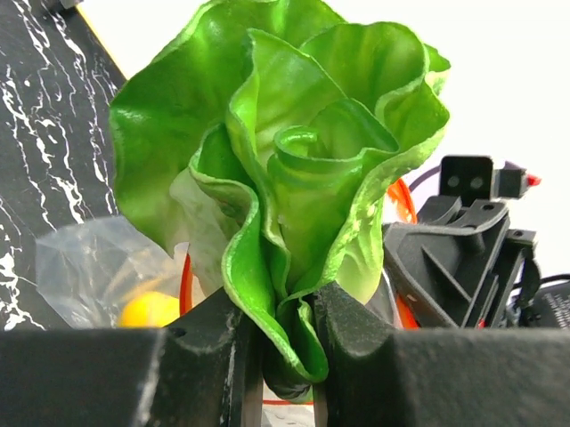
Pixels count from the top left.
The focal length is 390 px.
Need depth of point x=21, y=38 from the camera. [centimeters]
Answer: Close to 45.2 cm.
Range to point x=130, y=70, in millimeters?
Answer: Close to 572 mm.
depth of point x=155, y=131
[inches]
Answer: The depth is 4.7 in.
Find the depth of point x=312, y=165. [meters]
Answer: The camera is 0.091 m from point x=312, y=165.
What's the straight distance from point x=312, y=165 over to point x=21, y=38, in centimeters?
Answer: I'd say 51.6 cm.
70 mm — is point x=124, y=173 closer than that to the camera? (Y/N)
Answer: N
